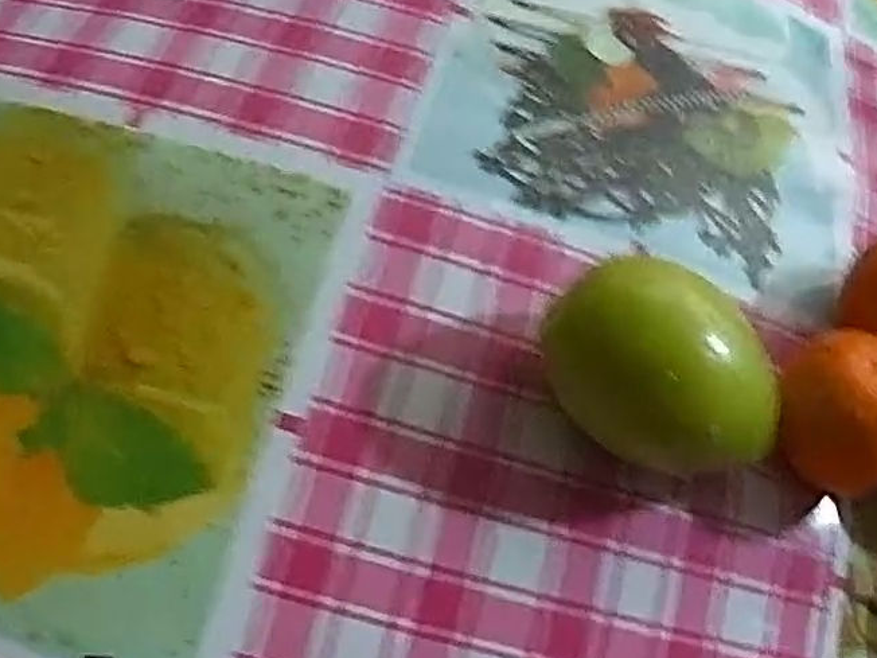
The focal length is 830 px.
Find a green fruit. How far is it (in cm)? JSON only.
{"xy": [650, 357], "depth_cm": 14.7}
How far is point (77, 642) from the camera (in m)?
0.14
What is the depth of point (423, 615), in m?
0.16
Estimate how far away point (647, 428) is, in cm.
15.1
